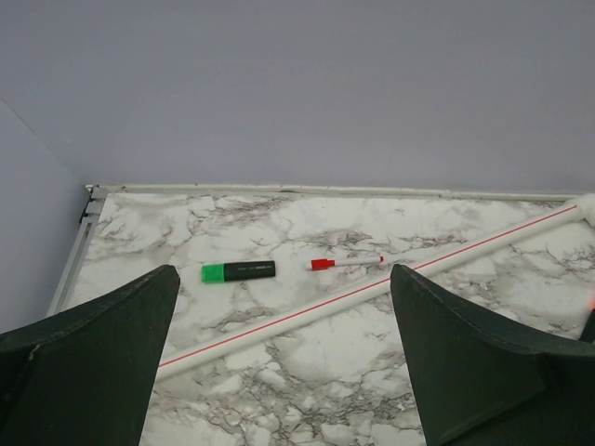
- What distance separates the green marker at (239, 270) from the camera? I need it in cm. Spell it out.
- Fifty-two centimetres
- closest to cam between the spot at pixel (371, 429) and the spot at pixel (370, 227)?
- The spot at pixel (371, 429)
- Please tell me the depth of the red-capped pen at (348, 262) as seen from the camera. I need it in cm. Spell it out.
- Fifty-three centimetres
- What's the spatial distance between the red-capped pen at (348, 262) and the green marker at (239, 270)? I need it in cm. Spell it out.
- Sixteen centimetres
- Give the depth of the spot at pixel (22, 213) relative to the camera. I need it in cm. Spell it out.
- Fifty centimetres
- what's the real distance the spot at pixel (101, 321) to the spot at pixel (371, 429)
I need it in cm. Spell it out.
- Forty-two centimetres
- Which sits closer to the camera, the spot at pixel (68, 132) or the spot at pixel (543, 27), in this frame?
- The spot at pixel (543, 27)
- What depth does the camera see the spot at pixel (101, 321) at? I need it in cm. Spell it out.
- Nine centimetres
